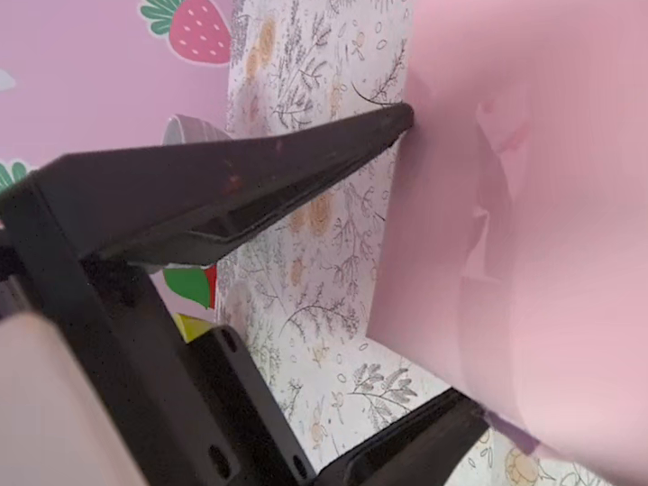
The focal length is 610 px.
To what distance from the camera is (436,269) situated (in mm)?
140

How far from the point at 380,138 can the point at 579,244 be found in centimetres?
6.5

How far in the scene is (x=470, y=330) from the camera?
0.410ft

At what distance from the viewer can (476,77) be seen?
13.3 cm

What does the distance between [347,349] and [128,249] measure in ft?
0.79

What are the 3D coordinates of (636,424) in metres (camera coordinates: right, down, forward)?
(0.047, 0.025, 0.082)

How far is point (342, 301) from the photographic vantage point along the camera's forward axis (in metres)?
0.38

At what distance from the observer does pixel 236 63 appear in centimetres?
61.0

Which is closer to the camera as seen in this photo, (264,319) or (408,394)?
(408,394)

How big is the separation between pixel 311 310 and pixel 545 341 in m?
0.32

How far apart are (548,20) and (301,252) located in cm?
33.6

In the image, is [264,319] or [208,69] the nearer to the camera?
[264,319]

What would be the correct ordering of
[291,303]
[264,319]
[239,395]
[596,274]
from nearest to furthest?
[596,274]
[239,395]
[291,303]
[264,319]

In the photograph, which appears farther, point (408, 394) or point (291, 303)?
point (291, 303)

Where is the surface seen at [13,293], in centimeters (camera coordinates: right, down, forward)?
(-6.1, 1.0, 14.4)

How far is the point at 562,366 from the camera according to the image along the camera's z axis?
0.10 m

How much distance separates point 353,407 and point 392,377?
49mm

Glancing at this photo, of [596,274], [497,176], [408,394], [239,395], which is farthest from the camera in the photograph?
[408,394]

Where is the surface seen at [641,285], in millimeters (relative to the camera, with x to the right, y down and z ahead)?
(48, 6, 84)

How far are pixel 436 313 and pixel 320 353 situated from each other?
0.888 feet

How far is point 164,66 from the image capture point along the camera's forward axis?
0.68m

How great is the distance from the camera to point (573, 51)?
104 millimetres

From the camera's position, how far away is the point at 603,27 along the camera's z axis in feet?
0.32
